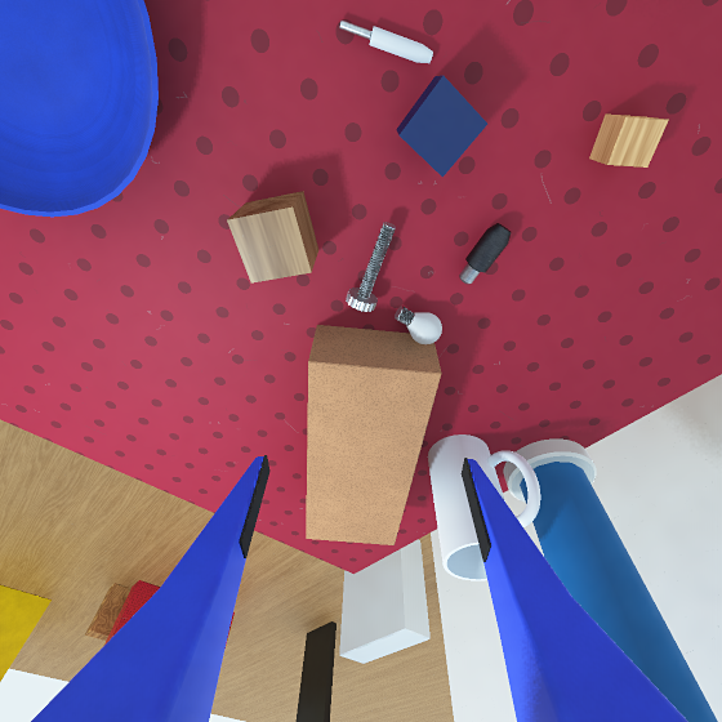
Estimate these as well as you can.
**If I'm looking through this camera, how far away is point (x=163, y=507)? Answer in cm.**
161.9 cm.

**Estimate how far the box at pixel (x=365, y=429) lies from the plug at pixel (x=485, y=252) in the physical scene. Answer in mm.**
166 mm.

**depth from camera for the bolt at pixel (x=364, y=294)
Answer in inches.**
11.3 in.

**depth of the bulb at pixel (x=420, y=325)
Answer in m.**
0.296 m.

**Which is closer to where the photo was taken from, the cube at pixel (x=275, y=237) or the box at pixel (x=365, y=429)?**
The cube.

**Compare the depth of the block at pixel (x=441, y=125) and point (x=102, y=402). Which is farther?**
Point (x=102, y=402).

